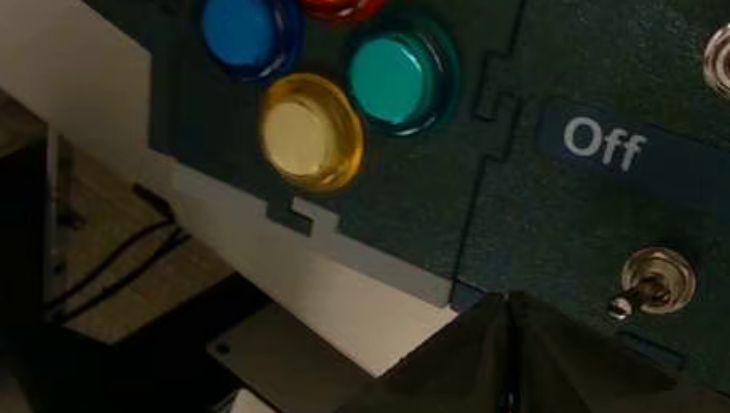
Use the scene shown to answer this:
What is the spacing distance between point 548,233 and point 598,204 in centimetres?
1.5

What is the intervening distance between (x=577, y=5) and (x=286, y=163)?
0.291 ft

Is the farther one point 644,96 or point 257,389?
point 257,389

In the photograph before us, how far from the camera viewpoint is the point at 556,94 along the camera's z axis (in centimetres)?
15.4

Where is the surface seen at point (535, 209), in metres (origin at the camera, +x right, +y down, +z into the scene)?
(0.043, 0.001, 0.166)

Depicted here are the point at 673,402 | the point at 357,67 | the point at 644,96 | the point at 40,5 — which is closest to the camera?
the point at 673,402

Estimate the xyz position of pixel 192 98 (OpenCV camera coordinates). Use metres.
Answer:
(-0.051, -0.033, 0.215)

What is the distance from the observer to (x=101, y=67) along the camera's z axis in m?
0.36

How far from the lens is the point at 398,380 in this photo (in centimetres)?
9.4

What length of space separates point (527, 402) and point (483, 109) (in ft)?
0.25

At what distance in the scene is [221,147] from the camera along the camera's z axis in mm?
215

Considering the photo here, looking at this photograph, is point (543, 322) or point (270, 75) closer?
point (543, 322)

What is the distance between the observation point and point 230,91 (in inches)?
8.10

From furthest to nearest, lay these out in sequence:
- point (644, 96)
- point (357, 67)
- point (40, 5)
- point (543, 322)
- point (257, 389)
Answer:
1. point (257, 389)
2. point (40, 5)
3. point (357, 67)
4. point (644, 96)
5. point (543, 322)

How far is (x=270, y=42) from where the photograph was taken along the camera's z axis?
0.612 feet

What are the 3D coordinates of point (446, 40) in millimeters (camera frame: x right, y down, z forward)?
(20, -41, 165)

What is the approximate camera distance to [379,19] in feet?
0.56

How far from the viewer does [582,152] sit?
15.5cm

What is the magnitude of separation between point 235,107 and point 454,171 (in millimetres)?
71

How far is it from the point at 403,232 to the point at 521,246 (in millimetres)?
34

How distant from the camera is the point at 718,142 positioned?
0.14 meters

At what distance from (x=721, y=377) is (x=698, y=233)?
0.122 feet

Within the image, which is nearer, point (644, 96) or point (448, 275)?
point (644, 96)
